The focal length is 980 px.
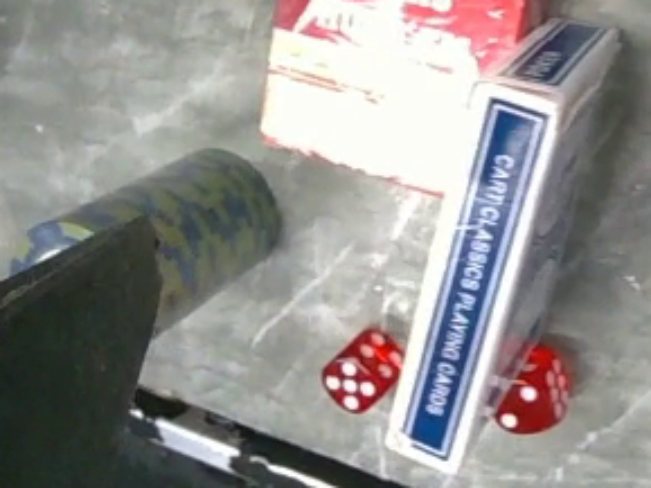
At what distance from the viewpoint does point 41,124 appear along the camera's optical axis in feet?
1.073

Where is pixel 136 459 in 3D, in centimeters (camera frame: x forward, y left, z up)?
(36.1, 6.3, -7.3)

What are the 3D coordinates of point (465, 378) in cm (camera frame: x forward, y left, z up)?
(21.0, -3.0, -2.8)

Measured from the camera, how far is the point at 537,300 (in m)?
0.240

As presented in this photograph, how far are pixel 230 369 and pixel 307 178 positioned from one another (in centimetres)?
7.5

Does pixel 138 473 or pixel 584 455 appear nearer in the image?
pixel 584 455

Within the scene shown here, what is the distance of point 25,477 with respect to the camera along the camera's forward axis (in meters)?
0.115

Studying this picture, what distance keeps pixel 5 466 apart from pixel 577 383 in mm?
193

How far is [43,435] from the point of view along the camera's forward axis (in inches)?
4.72

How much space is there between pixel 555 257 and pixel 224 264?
0.091 metres

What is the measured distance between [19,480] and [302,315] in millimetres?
195

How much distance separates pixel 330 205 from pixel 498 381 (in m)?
0.087

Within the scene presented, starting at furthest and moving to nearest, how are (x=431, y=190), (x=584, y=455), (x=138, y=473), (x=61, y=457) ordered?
(x=138, y=473), (x=584, y=455), (x=431, y=190), (x=61, y=457)

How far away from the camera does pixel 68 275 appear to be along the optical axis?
0.411ft

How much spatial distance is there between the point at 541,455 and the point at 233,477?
0.109 meters

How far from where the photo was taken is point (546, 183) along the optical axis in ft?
0.630

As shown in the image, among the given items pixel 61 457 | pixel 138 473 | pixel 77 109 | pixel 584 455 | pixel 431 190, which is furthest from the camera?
pixel 138 473

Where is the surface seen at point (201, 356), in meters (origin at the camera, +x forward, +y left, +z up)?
(0.332, 0.039, -0.036)

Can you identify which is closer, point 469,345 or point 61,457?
point 61,457

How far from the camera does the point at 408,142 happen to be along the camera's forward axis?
0.246m

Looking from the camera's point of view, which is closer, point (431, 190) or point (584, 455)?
point (431, 190)

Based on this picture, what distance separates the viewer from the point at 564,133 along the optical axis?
7.47 inches

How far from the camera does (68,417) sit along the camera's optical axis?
126mm
